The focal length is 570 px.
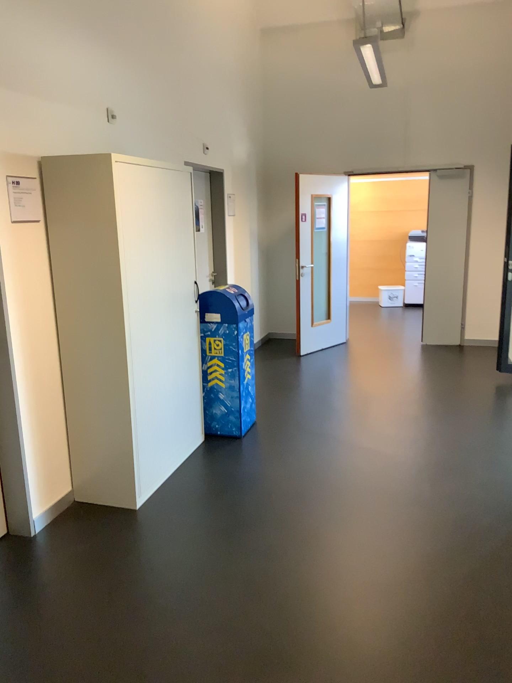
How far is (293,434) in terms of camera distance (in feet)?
13.6

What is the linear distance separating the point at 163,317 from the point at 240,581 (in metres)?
1.57

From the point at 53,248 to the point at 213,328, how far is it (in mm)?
1325

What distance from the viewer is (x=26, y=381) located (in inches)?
112

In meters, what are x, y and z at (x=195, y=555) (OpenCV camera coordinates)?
(-0.29, 1.05, 2.70)

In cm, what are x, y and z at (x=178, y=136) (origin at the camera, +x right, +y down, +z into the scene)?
(-62, -162, 463)

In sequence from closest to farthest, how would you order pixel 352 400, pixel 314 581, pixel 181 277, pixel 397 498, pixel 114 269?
pixel 314 581 < pixel 114 269 < pixel 397 498 < pixel 181 277 < pixel 352 400

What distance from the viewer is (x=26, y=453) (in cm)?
286

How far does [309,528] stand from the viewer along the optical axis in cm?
290

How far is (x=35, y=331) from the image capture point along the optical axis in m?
2.87

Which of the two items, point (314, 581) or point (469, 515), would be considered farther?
point (469, 515)

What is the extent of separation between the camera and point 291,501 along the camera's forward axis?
318 centimetres

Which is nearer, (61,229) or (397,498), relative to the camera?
(61,229)

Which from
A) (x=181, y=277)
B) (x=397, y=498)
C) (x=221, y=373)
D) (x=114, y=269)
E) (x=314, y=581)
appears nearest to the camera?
(x=314, y=581)

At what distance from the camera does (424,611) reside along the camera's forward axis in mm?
2285

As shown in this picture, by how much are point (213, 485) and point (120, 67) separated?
8.82 ft

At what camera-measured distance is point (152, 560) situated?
267cm

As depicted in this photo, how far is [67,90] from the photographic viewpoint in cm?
305

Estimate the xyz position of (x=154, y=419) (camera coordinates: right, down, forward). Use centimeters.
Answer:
(-59, 50, 334)

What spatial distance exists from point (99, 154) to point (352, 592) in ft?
7.85

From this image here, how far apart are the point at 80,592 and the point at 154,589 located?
321 mm

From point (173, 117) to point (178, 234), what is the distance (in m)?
1.48
